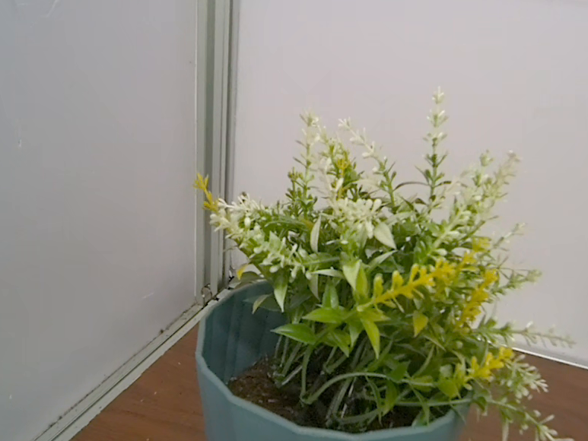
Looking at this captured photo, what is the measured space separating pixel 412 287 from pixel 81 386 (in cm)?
34.7

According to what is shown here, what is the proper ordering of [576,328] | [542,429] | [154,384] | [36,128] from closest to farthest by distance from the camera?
[542,429] → [36,128] → [154,384] → [576,328]

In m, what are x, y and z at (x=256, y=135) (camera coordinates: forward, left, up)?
(0.556, 0.039, 0.080)

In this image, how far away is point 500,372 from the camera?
0.668ft

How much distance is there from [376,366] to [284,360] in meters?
0.041

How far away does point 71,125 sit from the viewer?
1.235 ft

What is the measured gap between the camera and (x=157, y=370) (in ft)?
1.318

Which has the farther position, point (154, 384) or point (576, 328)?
point (576, 328)

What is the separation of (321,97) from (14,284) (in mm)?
315

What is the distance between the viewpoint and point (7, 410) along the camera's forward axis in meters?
0.348

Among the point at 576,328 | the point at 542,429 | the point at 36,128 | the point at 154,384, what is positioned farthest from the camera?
the point at 576,328

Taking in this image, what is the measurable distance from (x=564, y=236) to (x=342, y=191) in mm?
335

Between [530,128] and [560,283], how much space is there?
0.462 ft

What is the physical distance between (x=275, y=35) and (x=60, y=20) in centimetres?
21.9

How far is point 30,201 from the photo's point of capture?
348 millimetres

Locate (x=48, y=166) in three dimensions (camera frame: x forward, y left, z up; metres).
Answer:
(0.359, 0.167, 0.032)

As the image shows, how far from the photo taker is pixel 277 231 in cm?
21.2

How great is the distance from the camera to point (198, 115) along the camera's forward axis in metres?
0.535

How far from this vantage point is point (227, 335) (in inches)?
9.89

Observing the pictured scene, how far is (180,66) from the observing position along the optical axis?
0.496 m

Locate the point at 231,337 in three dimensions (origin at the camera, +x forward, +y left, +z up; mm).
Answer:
(252, 31, -56)

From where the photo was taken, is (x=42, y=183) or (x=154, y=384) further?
(x=154, y=384)
